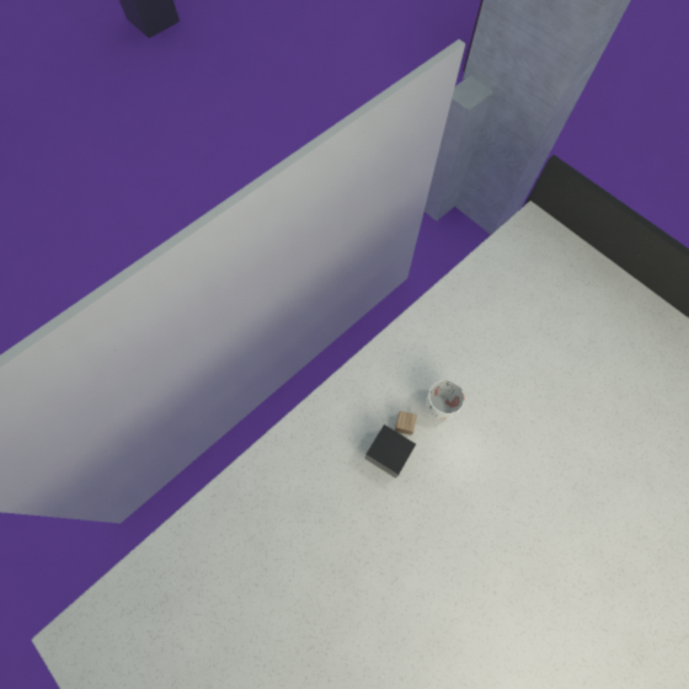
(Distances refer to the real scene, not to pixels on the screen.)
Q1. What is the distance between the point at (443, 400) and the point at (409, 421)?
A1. 103 mm.

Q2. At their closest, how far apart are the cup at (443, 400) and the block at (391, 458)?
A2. 73 mm.

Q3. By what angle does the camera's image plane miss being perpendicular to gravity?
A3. 23 degrees.

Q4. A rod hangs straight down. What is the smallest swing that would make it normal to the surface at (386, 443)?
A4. 0 degrees.

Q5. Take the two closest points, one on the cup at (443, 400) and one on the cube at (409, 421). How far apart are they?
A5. 26 mm.

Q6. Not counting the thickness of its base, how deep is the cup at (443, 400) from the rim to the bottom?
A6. 75 mm.

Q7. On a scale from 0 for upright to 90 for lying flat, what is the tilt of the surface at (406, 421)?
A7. 89 degrees.

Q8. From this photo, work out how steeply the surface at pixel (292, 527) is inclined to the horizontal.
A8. 0 degrees.

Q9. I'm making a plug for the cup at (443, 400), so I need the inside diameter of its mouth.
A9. 68 mm.

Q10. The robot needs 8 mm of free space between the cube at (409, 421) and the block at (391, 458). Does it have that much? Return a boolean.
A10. True

